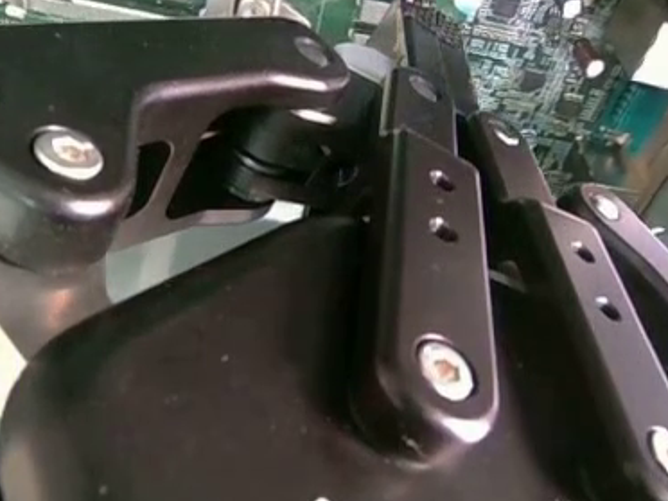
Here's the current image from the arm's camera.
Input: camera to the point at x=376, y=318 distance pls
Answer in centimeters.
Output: 6.9
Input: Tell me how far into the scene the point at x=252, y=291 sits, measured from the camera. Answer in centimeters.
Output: 7.3
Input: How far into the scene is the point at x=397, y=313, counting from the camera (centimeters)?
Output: 6.9
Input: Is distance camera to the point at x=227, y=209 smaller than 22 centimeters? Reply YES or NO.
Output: YES
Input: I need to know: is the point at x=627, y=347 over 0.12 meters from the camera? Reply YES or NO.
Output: NO
